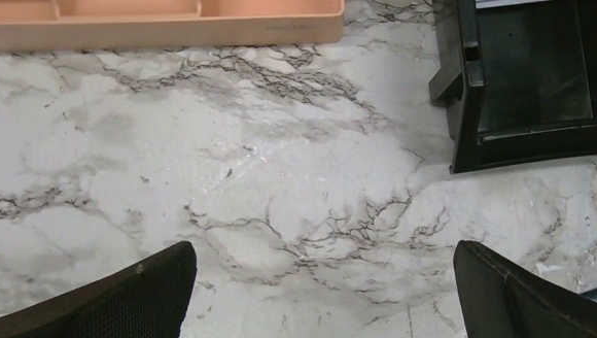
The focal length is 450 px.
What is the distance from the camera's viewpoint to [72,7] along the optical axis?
0.285 metres

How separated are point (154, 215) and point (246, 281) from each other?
0.074m

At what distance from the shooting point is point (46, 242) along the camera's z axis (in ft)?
1.003

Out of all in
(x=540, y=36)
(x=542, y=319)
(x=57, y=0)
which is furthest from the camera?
(x=540, y=36)

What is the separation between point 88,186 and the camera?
30.7cm

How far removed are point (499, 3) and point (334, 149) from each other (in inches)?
5.77

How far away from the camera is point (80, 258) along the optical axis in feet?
0.994

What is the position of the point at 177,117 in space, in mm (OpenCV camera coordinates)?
(-78, -33, 306)

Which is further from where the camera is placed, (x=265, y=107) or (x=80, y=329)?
(x=265, y=107)

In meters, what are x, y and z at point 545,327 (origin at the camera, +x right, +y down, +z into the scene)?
(0.047, 0.030, 0.079)

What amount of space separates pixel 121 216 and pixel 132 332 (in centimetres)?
21.1

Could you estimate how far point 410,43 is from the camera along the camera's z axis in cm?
29.9

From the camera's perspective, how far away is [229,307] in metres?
0.293

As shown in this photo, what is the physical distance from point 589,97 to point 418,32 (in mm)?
124

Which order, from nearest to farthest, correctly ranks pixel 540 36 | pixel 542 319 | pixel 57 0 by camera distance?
pixel 542 319, pixel 57 0, pixel 540 36

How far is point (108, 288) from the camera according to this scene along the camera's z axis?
4.05 inches

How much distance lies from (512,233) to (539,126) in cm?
7.7

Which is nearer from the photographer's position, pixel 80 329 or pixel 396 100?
pixel 80 329

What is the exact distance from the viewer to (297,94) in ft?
0.991

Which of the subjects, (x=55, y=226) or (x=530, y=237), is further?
(x=55, y=226)

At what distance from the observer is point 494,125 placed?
28.8 centimetres

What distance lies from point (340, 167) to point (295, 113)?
0.046m

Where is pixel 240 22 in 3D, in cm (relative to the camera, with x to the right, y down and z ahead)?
(-3.3, -8.5, 27.1)
